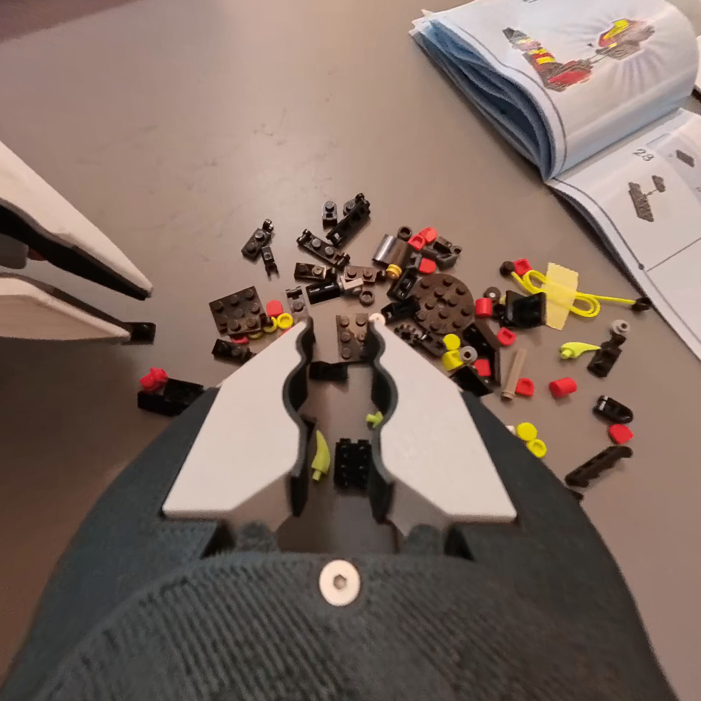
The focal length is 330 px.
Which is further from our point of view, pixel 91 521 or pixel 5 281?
pixel 5 281

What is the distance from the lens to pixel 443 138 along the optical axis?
0.197 metres

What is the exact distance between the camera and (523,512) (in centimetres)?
6.4

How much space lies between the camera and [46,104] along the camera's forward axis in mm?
194

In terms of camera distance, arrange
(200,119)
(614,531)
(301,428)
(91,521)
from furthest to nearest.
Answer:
(200,119) > (614,531) > (301,428) > (91,521)

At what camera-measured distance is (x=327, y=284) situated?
0.546 ft

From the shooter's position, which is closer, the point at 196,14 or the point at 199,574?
the point at 199,574

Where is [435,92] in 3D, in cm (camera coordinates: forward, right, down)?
(20.5, 5.1, -15.6)

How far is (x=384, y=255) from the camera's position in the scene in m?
0.171

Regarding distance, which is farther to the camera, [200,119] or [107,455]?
[200,119]

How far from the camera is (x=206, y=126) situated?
0.636 feet

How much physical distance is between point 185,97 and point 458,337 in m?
0.213

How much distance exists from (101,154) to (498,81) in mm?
224

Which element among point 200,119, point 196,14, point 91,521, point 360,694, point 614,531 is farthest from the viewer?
point 196,14

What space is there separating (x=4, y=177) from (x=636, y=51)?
28.1cm

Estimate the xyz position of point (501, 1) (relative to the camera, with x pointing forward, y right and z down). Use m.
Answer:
(0.219, 0.097, -0.226)

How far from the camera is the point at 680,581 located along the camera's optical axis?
141 mm

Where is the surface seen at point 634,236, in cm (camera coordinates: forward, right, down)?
(17.7, 14.7, -5.9)

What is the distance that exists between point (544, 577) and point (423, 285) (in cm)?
13.2

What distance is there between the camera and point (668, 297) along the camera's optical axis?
0.173 metres

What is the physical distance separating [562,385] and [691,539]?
0.081m

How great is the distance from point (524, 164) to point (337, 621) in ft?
0.749

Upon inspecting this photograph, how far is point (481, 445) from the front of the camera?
3.07 inches
